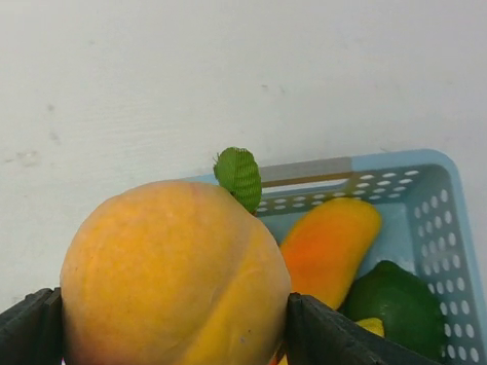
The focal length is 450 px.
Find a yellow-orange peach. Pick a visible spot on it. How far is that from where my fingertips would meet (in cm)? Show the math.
Where the fingertips would meet: at (174, 299), depth ≈ 14.9 cm
Yellow-orange peach: at (175, 300), depth ≈ 11.9 cm
Ahead = object depth − fingertip depth = 11.9 − 14.9 = -3.0 cm
Right of the fingertips ≈ 0.1 cm
Down from the fingertips ≈ -0.3 cm
Straight-line distance = √(ahead² + right² + down²) = √((-3.0)² + 0.1² + (-0.3)²) = 3.0 cm
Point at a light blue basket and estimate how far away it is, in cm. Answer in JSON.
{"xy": [450, 214], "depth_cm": 29.5}
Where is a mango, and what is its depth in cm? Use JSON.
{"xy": [332, 240], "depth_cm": 31.9}
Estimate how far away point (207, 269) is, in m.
0.12
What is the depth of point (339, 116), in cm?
39.1
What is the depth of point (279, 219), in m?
0.38
